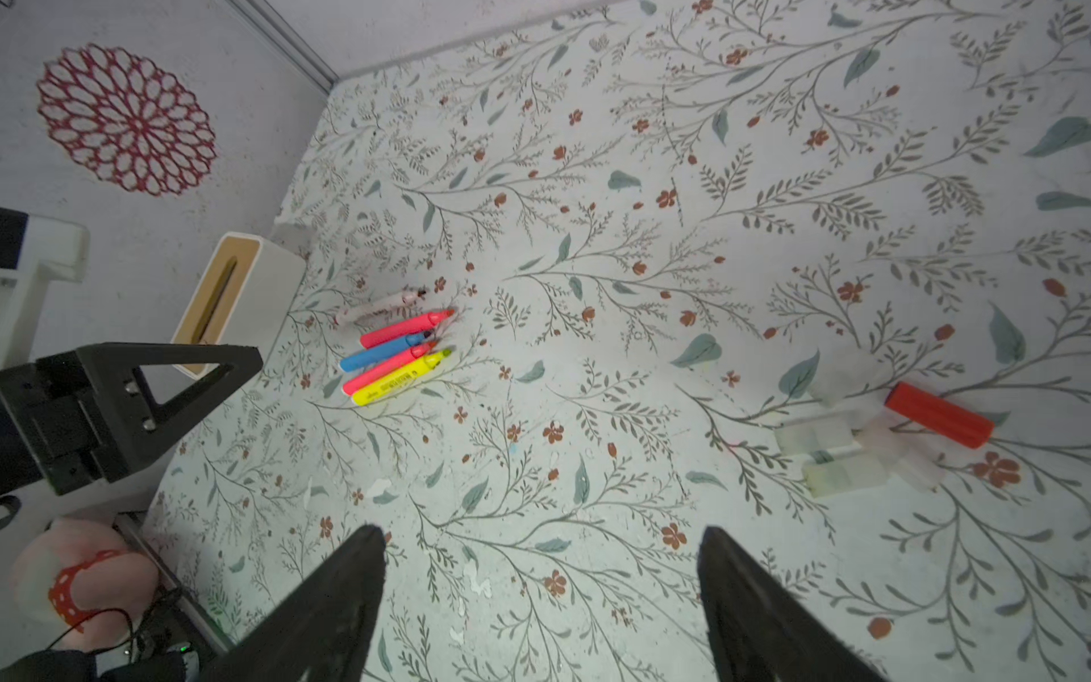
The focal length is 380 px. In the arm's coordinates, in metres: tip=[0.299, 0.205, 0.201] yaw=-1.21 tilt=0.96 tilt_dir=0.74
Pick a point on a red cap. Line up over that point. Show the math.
Red cap: pixel (939, 421)
Where the gripper would land: (671, 520)
Error right in the picture ≈ 0.142 m
Error up in the picture ≈ 0.045 m
Picture right, in the arm's axes = (cos(yaw), sin(yaw)) = (cos(-1.21), sin(-1.21)) = (0.353, -0.936)
Picture up, in the arm's axes = (-sin(yaw), cos(yaw)) = (0.936, 0.353)
Move = error right × picture right + error up × picture up = 0.142 × (0.353, -0.936) + 0.045 × (0.936, 0.353) = (0.092, -0.117) m
New position = tip + move = (0.299, 0.205) + (0.092, -0.117) = (0.391, 0.088) m
Distance to move = √(0.092² + (-0.117)²) = 0.149 m
Already lined up (within 0.02 m)? 0.149 ≥ 0.02, so no
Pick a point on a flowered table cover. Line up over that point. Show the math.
Flowered table cover: pixel (590, 414)
Where the gripper would land: (671, 520)
Error right in the picture ≈ -0.050 m
Error up in the picture ≈ 0.069 m
Picture right, in the arm's axes = (cos(yaw), sin(yaw)) = (cos(-1.21), sin(-1.21)) = (0.353, -0.936)
Picture up, in the arm's axes = (-sin(yaw), cos(yaw)) = (0.936, 0.353)
Move = error right × picture right + error up × picture up = -0.050 × (0.353, -0.936) + 0.069 × (0.936, 0.353) = (0.047, 0.071) m
New position = tip + move = (0.299, 0.205) + (0.047, 0.071) = (0.346, 0.276) m
Distance to move = √(0.047² + 0.071²) = 0.085 m
Already lined up (within 0.02 m)? 0.085 ≥ 0.02, so no
